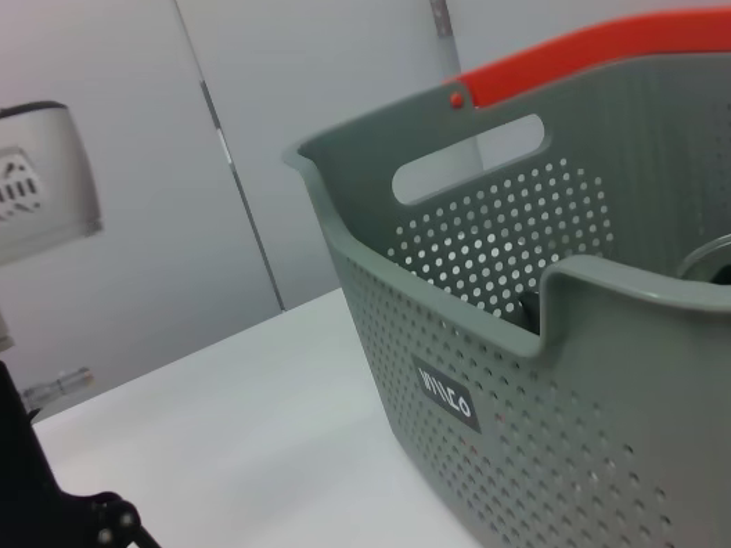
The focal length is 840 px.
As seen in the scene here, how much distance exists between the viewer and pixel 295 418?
0.587m

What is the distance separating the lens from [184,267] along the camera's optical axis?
0.811 m

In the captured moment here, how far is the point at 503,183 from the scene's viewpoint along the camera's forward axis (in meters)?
0.544

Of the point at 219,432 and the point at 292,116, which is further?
the point at 292,116

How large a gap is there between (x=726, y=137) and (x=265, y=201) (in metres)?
0.443

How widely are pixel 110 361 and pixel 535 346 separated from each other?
63.7 cm

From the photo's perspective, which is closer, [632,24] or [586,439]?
[586,439]

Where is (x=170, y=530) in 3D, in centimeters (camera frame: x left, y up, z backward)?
(11.8, -15.6, -50.8)

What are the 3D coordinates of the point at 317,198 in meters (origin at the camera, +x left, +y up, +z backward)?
(0.024, 0.038, -0.417)

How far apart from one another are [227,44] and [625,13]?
0.361 metres

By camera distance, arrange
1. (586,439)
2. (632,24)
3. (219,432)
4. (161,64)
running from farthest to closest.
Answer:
(161,64)
(219,432)
(632,24)
(586,439)

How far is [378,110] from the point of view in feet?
1.634

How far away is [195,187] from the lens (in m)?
0.793

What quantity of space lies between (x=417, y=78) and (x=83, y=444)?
0.449 metres

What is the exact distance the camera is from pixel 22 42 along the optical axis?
0.716 meters

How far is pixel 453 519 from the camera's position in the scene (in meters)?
0.443

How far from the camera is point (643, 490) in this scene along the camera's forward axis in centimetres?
24.8

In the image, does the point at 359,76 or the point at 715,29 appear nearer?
the point at 715,29

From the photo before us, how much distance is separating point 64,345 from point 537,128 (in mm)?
483

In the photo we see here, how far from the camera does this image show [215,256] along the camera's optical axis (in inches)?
32.16

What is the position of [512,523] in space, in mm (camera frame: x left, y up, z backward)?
(-61, -104, -349)

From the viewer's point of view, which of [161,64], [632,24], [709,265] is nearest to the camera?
[709,265]

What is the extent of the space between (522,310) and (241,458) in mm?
214
